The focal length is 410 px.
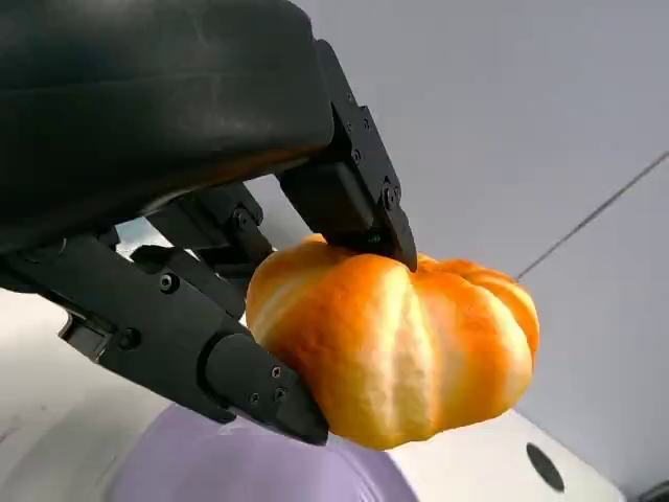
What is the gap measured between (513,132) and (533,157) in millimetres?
31

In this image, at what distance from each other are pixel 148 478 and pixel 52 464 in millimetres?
42

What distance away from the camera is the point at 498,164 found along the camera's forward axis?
39.5cm

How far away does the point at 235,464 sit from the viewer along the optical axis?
23.3 centimetres

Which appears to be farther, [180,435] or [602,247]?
[602,247]

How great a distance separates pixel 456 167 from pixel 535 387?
289 millimetres

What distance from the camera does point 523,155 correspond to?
0.387 m

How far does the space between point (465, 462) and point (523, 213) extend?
0.246 m

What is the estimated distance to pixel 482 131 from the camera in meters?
0.384

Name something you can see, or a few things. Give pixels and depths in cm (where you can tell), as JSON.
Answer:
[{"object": "bread", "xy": [408, 350]}, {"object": "plate", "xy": [262, 472], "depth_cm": 24.0}]

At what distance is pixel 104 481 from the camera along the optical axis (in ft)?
0.624

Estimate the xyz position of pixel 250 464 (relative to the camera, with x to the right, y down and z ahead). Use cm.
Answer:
(-5.2, 12.4, 23.9)

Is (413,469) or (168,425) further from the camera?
(413,469)

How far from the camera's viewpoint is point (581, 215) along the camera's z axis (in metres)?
0.398

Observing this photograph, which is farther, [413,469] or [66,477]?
[413,469]

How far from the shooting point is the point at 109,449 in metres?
0.202

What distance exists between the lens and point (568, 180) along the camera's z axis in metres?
0.387

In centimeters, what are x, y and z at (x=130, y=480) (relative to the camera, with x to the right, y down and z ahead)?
(-9.8, 10.7, 19.0)
